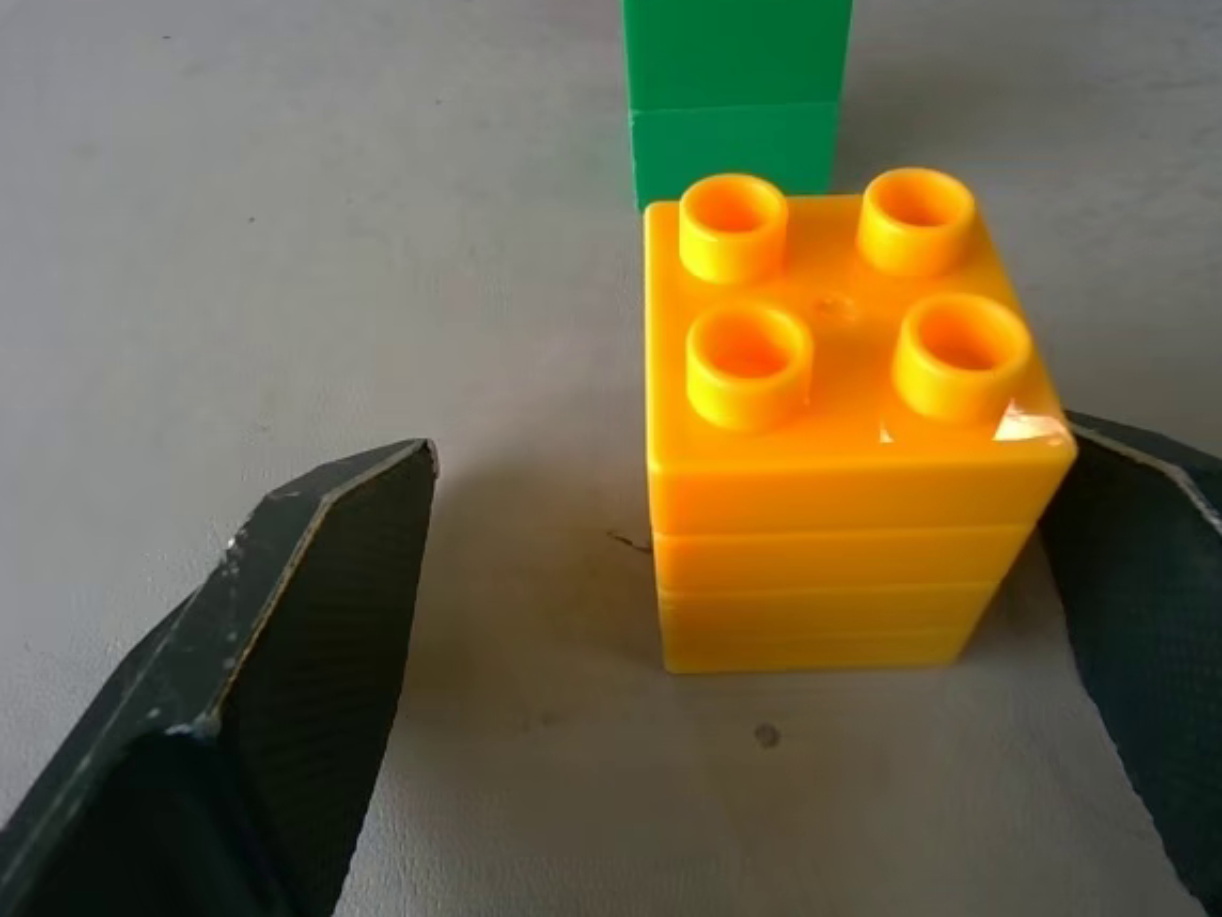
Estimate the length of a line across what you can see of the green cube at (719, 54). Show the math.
Real size ≈ 2.9 cm
Opposite edges: (624, 54), (847, 54)
Size in pixels = 847 - 624 = 223 px
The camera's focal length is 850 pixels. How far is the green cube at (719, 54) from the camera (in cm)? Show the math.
Depth = focal length × real size / size in pixels = 850 × 2.9 / 223 = 11.1 cm
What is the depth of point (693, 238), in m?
0.075
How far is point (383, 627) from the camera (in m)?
0.077
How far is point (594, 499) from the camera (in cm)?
10.2
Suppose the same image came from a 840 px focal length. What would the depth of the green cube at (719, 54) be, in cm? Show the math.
Depth = focal length × real size / size in pixels = 840 × 2.9 / 223 = 10.9 cm
